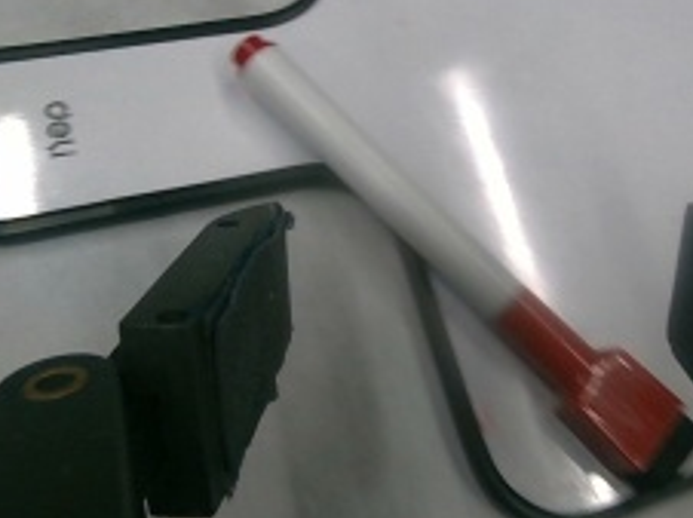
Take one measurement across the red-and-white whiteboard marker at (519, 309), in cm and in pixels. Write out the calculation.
True size ≈ 12.4 cm
Edge pixels: (247, 37), (676, 466)
Size in the image = √((676 − 247)² + (466 − 37)²) = 607 px
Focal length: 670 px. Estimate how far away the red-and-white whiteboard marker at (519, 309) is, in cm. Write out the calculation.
Distance = focal length × true size / size in the image = 670 × 12.4 / 607 = 13.7 cm
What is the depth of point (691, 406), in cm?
13.7
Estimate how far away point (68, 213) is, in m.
0.12
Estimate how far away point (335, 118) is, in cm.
14.0
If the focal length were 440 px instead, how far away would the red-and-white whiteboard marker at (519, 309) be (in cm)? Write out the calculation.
Distance = focal length × true size / size in the image = 440 × 12.4 / 607 = 9.0 cm
